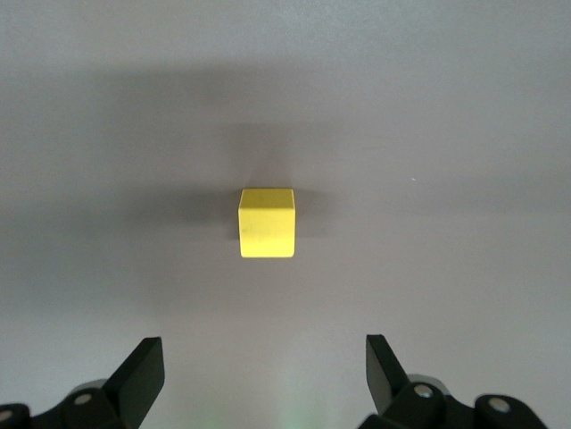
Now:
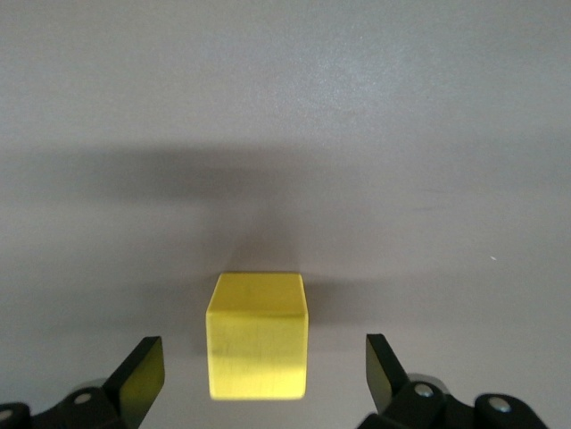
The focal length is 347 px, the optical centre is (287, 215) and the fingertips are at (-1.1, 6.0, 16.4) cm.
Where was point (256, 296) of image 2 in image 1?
[266, 200]
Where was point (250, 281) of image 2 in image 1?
[262, 192]
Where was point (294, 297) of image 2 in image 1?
[288, 201]
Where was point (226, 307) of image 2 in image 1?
[249, 206]
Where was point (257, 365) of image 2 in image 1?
[267, 238]
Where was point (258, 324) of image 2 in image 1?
[268, 215]
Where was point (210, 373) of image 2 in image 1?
[240, 242]
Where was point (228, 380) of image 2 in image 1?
[251, 246]
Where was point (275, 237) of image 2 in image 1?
[276, 165]
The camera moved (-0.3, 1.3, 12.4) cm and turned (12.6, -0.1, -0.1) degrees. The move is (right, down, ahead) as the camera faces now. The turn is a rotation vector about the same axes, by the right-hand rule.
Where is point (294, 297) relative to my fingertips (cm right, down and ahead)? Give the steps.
Same point in image 1: (288, 201)
Lens distortion: small
Without the rotation = (288, 201) rotated by (-12.6, 0.1, 0.1) degrees = (289, 278)
Disparity in y = 278 - 297 = -19 px
Pixels from centre = 278 - 215 = 63 px
Depth = (focal length * move down - pixels from centre * move ahead) / disparity = (347 * 1.3 - 63 * 12.4) / (-19) = (451.1 - 781.2) / (-19) = -330.1 / (-19) = 17.4 cm
Right of the camera = (x - centre x) * depth / focal length = (294 - 287) * 17.4 / 347 = 0.4 cm
Down from the camera = (y - centre y) * depth / focal length = (297 - 215) * 17.4 / 347 = 4.1 cm
From the fingertips = (right, down, depth) - fingertips = (0.4, 4.1, 17.4) - (-1.1, 6.0, 16.4) = (1.5, -1.9, 1.0) cm
Would closing now pinch that exact spot? maybe
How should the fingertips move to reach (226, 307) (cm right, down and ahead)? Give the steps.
Same point in image 1: (249, 206)
Lens distortion: small
Without the rotation = (249, 206) rotated by (-12.6, 0.1, 0.1) degrees = (249, 283)
Disparity in y = 283 - 307 = -24 px
Pixels from centre = 283 - 215 = 68 px
Depth = (focal length * move down - pixels from centre * move ahead) / disparity = (347 * 1.3 - 68 * 12.4) / (-24) = (451.1 - 843.2) / (-24) = -392.1 / (-24) = 16.3 cm
Right of the camera = (x - centre x) * depth / focal length = (226 - 287) * 16.3 / 347 = -2.9 cm
Down from the camera = (y - centre y) * depth / focal length = (307 - 215) * 16.3 / 347 = 4.3 cm
From the fingertips = (right, down, depth) - fingertips = (-2.9, 4.3, 16.3) - (-1.1, 6.0, 16.4) = (-1.8, -1.7, -0.1) cm
Would closing now pinch that exact spot? maybe
